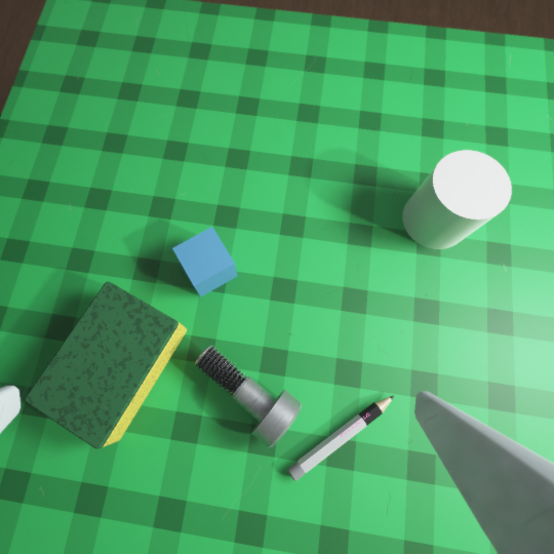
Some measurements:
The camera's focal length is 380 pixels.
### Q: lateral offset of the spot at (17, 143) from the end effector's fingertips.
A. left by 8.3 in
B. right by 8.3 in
A

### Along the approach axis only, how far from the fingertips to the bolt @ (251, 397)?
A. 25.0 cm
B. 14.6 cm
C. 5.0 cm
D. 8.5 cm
B

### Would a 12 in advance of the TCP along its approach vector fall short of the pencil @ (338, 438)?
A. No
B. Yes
A

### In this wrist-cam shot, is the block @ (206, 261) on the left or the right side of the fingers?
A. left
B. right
A

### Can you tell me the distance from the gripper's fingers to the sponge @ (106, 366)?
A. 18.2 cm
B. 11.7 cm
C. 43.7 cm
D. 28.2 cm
A

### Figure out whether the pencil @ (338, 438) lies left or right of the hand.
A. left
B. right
B

